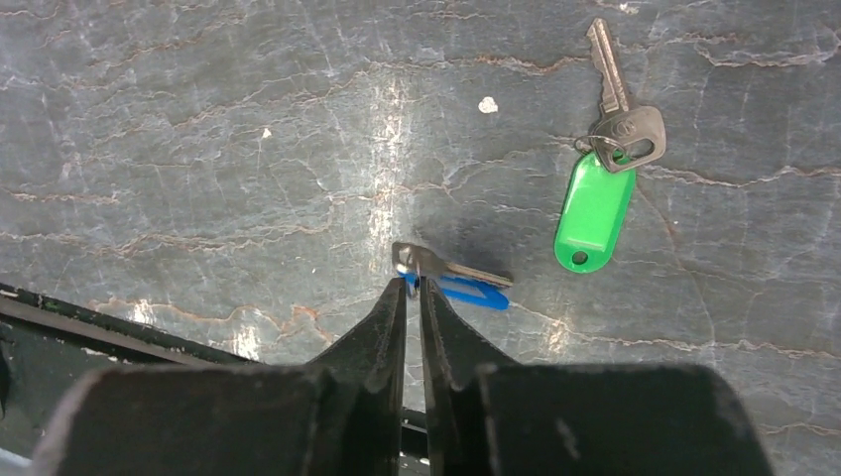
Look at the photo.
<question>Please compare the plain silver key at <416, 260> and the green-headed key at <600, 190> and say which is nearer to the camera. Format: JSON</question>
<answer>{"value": "green-headed key"}</answer>
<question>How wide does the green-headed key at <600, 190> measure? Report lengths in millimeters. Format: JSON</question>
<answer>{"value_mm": 22}</answer>
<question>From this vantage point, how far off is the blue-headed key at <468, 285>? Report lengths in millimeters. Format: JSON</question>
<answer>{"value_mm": 184}</answer>
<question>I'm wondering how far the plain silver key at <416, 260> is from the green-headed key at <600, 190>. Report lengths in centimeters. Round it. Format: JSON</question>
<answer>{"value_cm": 8}</answer>
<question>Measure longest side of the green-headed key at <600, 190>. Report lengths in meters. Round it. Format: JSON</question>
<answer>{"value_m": 0.04}</answer>
